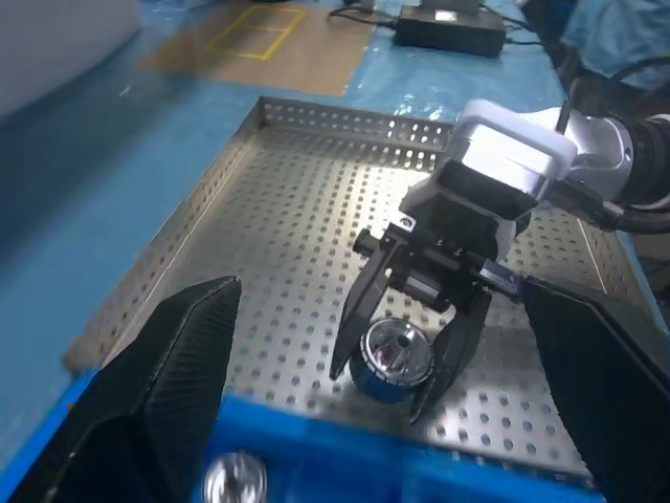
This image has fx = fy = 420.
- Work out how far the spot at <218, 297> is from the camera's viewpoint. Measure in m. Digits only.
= 0.088
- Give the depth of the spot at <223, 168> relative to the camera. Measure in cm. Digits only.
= 46.4
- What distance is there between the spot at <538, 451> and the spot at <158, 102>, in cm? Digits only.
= 62.3
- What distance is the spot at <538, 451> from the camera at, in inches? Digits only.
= 10.5
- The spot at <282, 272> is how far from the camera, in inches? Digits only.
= 14.8
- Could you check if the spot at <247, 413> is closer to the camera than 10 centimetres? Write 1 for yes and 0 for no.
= 0
